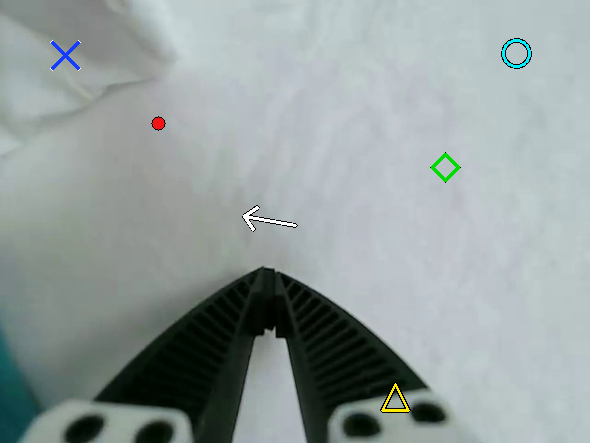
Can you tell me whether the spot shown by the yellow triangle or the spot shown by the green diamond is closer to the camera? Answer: the spot shown by the yellow triangle
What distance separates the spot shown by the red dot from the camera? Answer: 0.140m
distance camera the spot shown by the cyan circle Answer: 0.141m
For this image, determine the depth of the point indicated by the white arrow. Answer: 0.137m
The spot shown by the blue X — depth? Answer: 0.123m
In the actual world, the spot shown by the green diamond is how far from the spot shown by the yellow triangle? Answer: 0.085m
